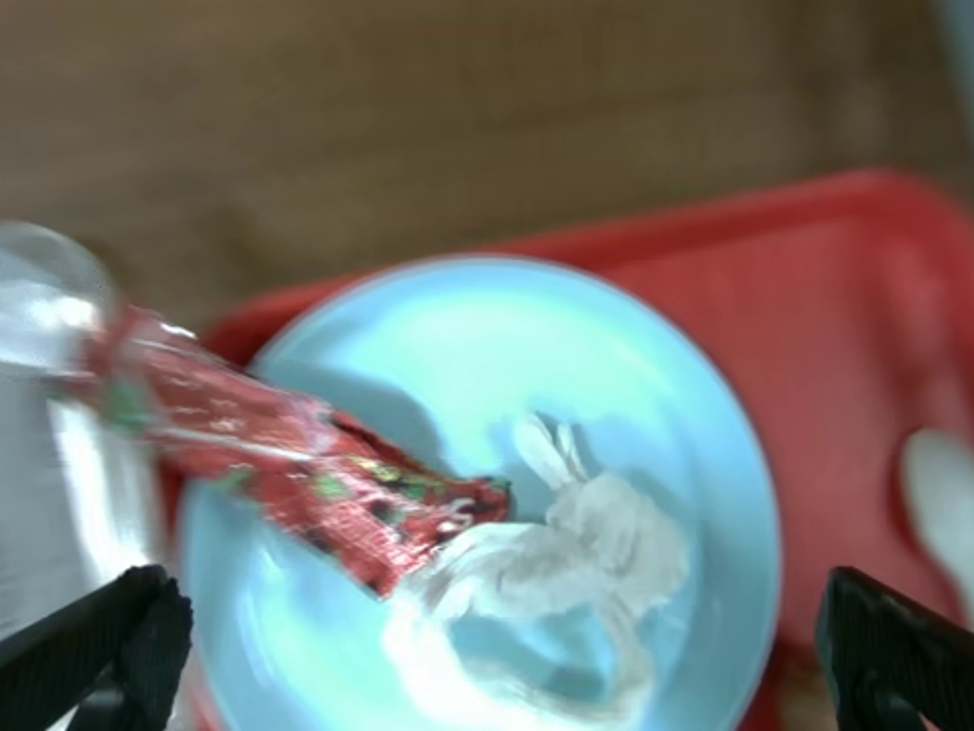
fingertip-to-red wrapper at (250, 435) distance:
14.9 cm
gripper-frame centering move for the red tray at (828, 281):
right by 14.3 cm; down by 2.1 cm
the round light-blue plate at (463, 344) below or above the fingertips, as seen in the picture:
above
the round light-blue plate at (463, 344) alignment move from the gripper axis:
left by 1.5 cm; down by 3.4 cm
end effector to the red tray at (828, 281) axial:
20.5 cm
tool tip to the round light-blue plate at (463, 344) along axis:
16.7 cm
